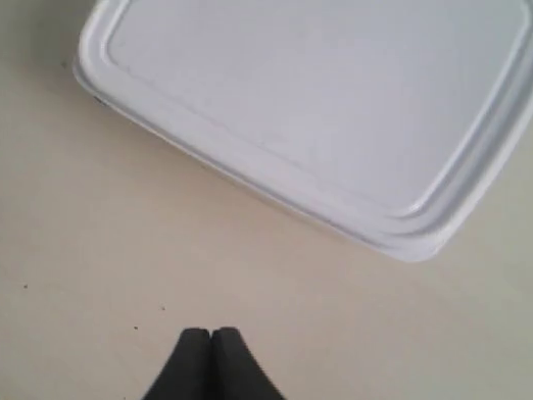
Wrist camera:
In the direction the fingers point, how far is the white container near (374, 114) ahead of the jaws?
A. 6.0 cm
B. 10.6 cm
B. 10.6 cm
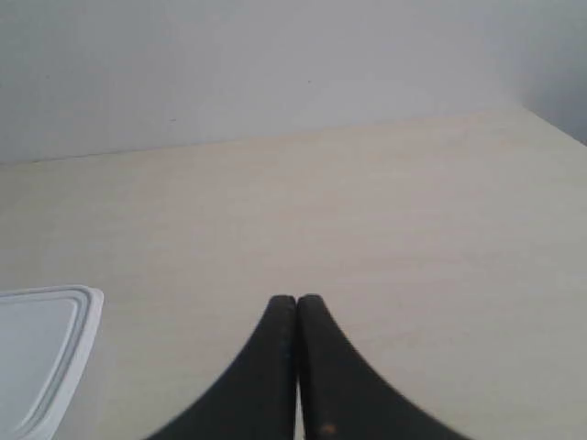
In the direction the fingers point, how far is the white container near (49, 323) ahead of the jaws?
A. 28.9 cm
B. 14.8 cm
B. 14.8 cm
